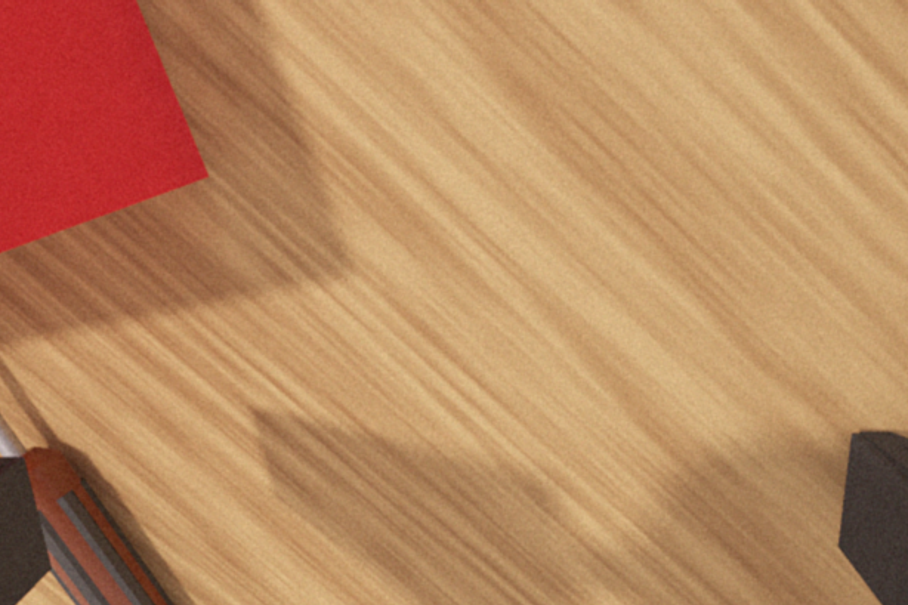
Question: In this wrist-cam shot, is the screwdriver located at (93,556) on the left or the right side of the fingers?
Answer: The screwdriver located at (93,556)? left.

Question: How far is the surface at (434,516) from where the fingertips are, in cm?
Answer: I estimate 2.9 cm.

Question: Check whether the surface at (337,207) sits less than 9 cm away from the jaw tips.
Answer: Yes

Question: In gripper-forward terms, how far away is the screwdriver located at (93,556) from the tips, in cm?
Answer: About 3.6 cm along the axis.

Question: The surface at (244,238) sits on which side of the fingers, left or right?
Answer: Should be left.

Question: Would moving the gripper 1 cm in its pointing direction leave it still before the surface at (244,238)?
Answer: Yes

